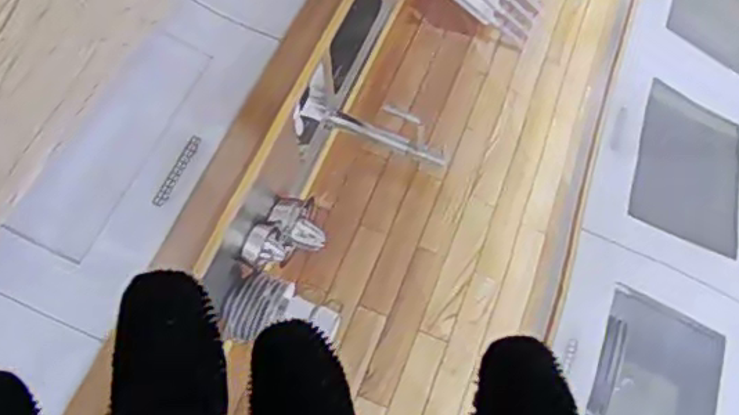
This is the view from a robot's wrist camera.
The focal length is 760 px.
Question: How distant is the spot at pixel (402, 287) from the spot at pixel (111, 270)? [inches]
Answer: 9.6

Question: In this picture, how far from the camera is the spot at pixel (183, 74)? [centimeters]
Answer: 71.7

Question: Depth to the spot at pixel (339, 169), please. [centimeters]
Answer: 70.0

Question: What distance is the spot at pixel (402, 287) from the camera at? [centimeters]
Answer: 65.0

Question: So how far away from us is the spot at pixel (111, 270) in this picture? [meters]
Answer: 0.603

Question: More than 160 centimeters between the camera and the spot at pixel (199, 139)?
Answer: No.

